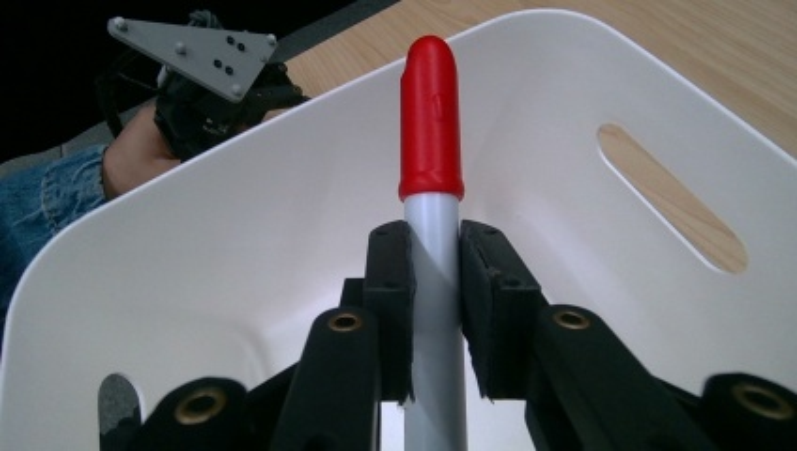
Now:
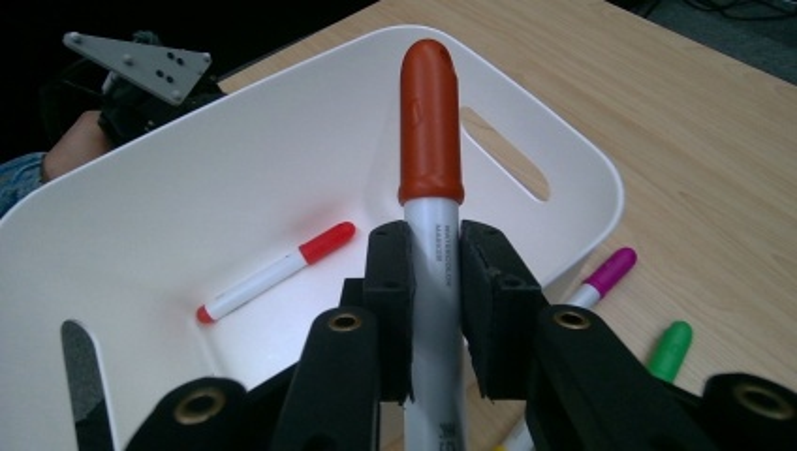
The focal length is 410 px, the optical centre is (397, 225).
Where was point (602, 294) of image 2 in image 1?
hidden
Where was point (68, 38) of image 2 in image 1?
[112, 25]
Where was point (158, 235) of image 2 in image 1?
[214, 263]
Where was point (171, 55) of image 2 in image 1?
[232, 40]
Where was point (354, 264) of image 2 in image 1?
hidden
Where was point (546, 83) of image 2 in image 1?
[685, 72]
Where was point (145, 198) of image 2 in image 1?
[199, 226]
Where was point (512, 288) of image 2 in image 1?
on the gripper
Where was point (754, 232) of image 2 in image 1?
out of view
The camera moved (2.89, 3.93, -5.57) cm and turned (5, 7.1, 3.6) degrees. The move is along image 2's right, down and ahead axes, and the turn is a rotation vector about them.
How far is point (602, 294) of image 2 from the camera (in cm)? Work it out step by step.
Match in image 1: hidden, so can't triangulate
Estimated depth ≈ 28.3 cm
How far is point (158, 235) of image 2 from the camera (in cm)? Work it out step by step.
Match in image 1: (214, 263)
Lens distortion: small
Corrected for the turn = (214, 263) rotated by (-5, -7.1, -3.6) degrees = (150, 317)
Shift in y = 317 - 235 = 82 px
Pixels from centre = 317 - 225 = 92 px
Depth = (focal length × move down - pixels from centre × move ahead) / shift = (410 × 3.93 - 92 × (-5.57)) / 82 = (1611.3 - (-512.44)) / 82 = 2123.74 / 82 = 25.9 cm
